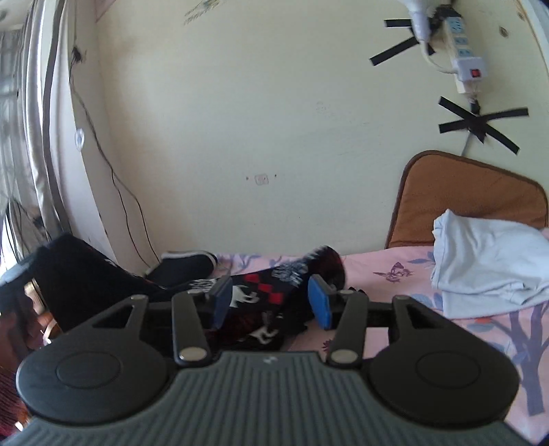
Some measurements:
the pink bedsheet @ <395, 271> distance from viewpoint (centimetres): 39.4
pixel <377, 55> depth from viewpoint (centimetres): 41.2
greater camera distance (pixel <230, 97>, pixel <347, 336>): pixel <230, 97>
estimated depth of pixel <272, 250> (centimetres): 68.0
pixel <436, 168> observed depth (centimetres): 42.4
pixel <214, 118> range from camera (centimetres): 63.3
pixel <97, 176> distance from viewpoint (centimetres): 80.3
